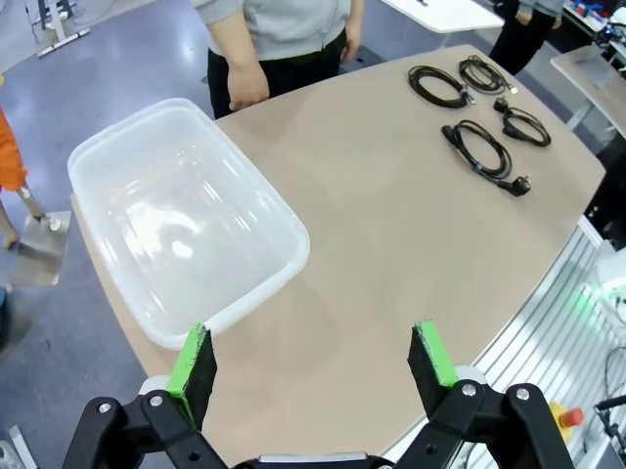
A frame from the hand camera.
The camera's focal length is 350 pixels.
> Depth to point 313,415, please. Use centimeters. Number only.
41.4
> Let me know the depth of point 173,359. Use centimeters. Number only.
42.1
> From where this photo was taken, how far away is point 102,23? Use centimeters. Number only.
228.0
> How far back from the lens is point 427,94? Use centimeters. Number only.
74.3
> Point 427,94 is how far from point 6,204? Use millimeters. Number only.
2049
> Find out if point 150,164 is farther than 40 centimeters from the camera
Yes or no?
yes
